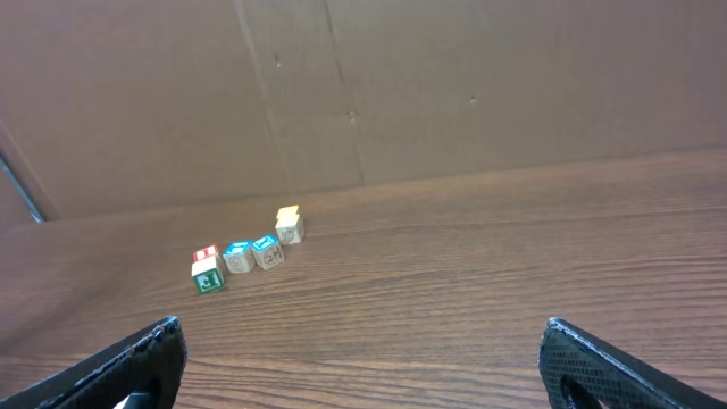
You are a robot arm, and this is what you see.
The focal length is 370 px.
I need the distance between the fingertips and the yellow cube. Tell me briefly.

Around 44.7 cm, I'd say.

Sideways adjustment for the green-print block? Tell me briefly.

Just about 19.0 cm to the left.

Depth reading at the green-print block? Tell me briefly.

Roughly 45.1 cm from the viewpoint.

